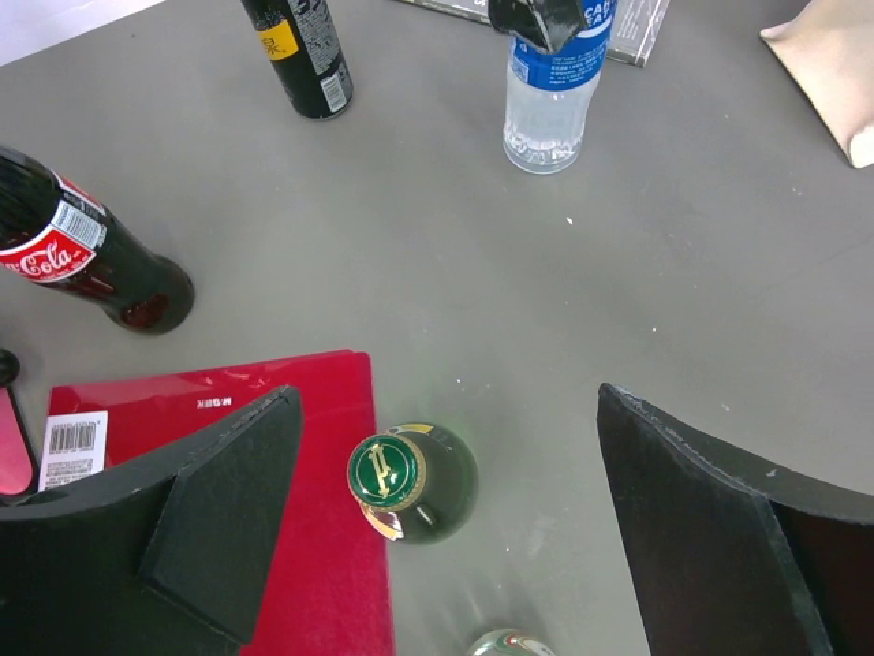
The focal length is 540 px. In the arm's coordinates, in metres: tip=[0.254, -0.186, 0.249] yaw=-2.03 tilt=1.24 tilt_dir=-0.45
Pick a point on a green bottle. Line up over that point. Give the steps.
Green bottle: at (414, 470)
Where the gripper would land: (460, 457)
Gap right in the picture ≈ -0.015 m
Gap up in the picture ≈ -0.014 m
Picture right, in the arm's axes = (cos(yaw), sin(yaw)) = (cos(-2.03), sin(-2.03)) = (-0.443, -0.896)
Picture up, in the arm's axes = (-sin(yaw), cos(yaw)) = (0.896, -0.443)
Move = gap right × picture right + gap up × picture up = -0.015 × (-0.443, -0.896) + (-0.014) × (0.896, -0.443) = (-0.006, 0.020) m
Goal = tip + move = (0.254, -0.186) + (-0.006, 0.020) = (0.248, -0.166) m
Length of the move = √((-0.006)² + 0.020²) = 0.021 m
Lined up to begin with (within 0.02 m)? 0.021 ≥ 0.02, so no
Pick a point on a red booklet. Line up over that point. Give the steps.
Red booklet: at (325, 597)
Where the gripper would land: (460, 457)
Gap right in the picture ≈ -0.092 m
Gap up in the picture ≈ -0.074 m
Picture right, in the arm's axes = (cos(yaw), sin(yaw)) = (cos(-2.03), sin(-2.03)) = (-0.443, -0.896)
Picture up, in the arm's axes = (-sin(yaw), cos(yaw)) = (0.896, -0.443)
Move = gap right × picture right + gap up × picture up = -0.092 × (-0.443, -0.896) + (-0.074) × (0.896, -0.443) = (-0.026, 0.115) m
Goal = tip + move = (0.254, -0.186) + (-0.026, 0.115) = (0.228, -0.071) m
Length of the move = √((-0.026)² + 0.115²) = 0.118 m
Lined up to begin with (within 0.02 m)? 0.118 ≥ 0.02, so no
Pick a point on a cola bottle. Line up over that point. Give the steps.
Cola bottle: at (64, 242)
Where the gripper would land: (460, 457)
Gap right in the picture ≈ -0.216 m
Gap up in the picture ≈ 0.113 m
Picture right, in the arm's axes = (cos(yaw), sin(yaw)) = (cos(-2.03), sin(-2.03)) = (-0.443, -0.896)
Picture up, in the arm's axes = (-sin(yaw), cos(yaw)) = (0.896, -0.443)
Move = gap right × picture right + gap up × picture up = -0.216 × (-0.443, -0.896) + 0.113 × (0.896, -0.443) = (0.197, 0.143) m
Goal = tip + move = (0.254, -0.186) + (0.197, 0.143) = (0.451, -0.043) m
Length of the move = √(0.197² + 0.143²) = 0.243 m
Lined up to begin with (within 0.02 m)? 0.243 ≥ 0.02, so no
